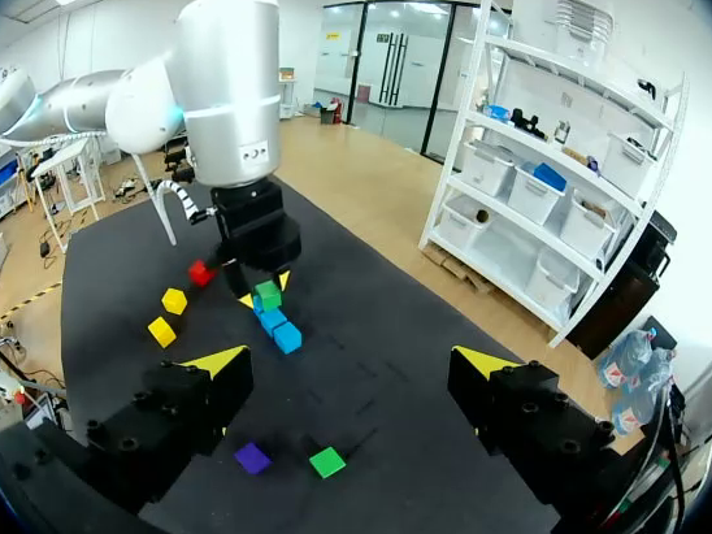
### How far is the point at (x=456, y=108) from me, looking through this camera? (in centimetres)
274.6 centimetres

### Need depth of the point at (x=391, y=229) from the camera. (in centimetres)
199.6 centimetres

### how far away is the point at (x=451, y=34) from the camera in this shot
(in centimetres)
218.2 centimetres

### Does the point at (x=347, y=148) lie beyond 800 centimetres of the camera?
no

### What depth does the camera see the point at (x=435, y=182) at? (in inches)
108.8 inches

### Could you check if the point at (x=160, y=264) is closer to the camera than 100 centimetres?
yes

